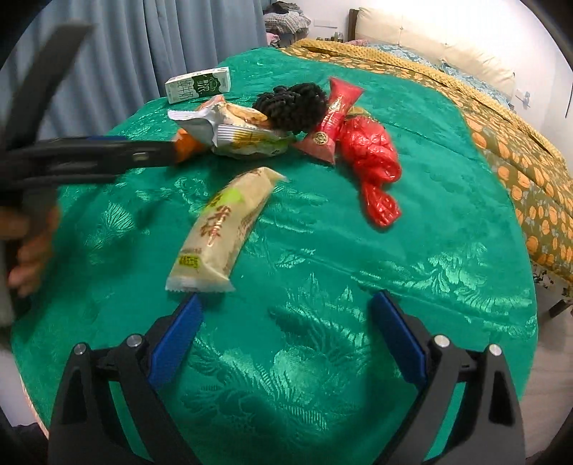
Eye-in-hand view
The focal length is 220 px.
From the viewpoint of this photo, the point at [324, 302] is 0.112m away.
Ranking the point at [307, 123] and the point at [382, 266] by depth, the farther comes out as the point at [307, 123].
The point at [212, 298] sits 0.113m from the camera.
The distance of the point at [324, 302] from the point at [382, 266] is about 0.044m.
